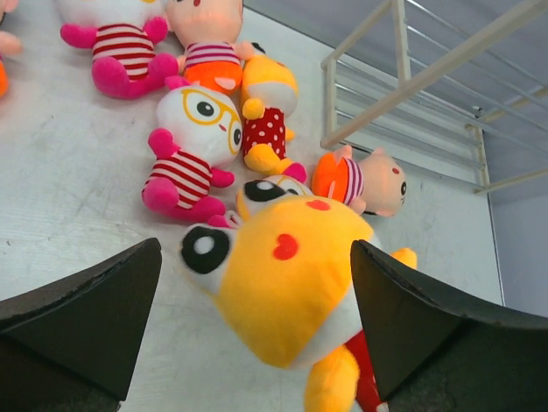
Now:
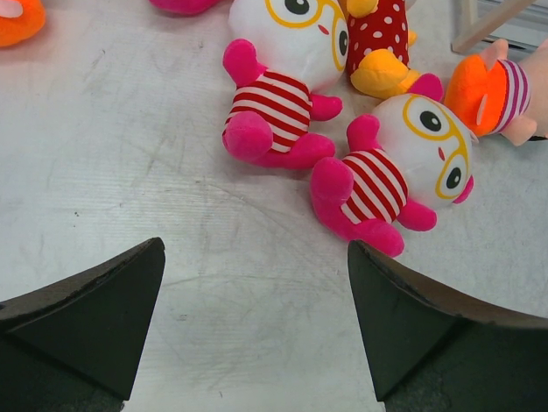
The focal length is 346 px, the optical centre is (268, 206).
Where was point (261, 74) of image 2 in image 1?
[175, 152]
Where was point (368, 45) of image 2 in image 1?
[255, 139]
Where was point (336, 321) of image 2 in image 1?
[219, 342]
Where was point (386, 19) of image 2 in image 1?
[268, 124]
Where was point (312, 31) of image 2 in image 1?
[214, 127]
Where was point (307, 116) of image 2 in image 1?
[207, 184]
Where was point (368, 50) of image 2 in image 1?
[254, 143]
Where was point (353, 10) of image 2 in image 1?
[246, 115]
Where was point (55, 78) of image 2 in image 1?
[6, 132]
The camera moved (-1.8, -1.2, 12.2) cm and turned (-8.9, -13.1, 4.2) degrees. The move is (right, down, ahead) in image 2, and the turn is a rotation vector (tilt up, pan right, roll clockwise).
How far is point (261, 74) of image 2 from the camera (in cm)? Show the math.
Same point in image 1: (175, 152)
Lens distortion: small
Without the rotation = (175, 152) rotated by (8.9, 13.1, -4.2) degrees = (249, 102)
Disparity in y = 102 − 74 = 28 px
Pixels from centre = 102 − 206 = -104 px
Depth = (focal length × move down − pixels from centre × move ahead) ÷ disparity = (346 × (-1.2) − (-104) × 12.2) ÷ 28 = (-415.2 − (-1268.8)) ÷ 28 = 853.6 ÷ 28 = 30.5 cm
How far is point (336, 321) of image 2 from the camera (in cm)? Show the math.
Same point in image 1: (219, 342)
Lens distortion: small
Without the rotation = (219, 342) rotated by (8.9, 13.1, -4.2) degrees = (307, 283)
Disparity in y = 283 − 321 = -38 px
Pixels from centre = 283 − 206 = 77 px
Depth = (focal length × move down − pixels from centre × move ahead) ÷ disparity = (346 × (-1.2) − 77 × 12.2) ÷ (-38) = (-415.2 − 939.4) ÷ (-38) = -1354.6 ÷ (-38) = 35.6 cm
